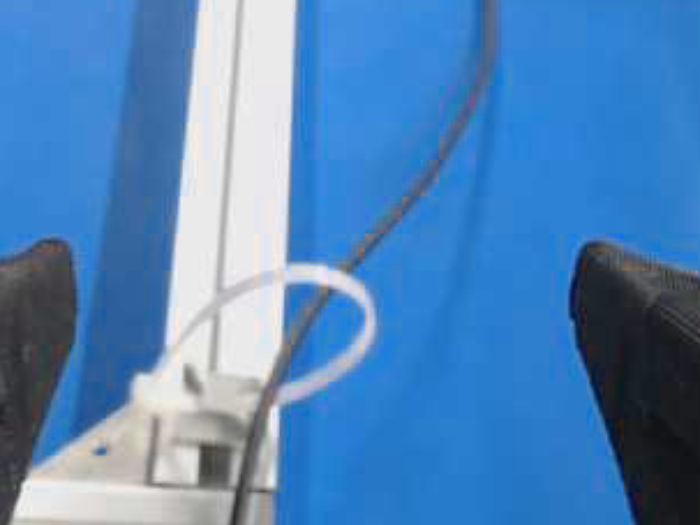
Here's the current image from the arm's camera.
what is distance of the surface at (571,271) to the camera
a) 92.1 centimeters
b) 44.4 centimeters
b
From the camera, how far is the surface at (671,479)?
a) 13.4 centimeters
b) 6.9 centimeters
a
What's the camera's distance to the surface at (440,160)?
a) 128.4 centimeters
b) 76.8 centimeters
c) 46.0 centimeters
c
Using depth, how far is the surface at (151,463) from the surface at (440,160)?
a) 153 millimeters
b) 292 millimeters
a
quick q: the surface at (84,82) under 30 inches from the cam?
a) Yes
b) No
a
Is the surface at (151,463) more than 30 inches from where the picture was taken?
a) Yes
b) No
b
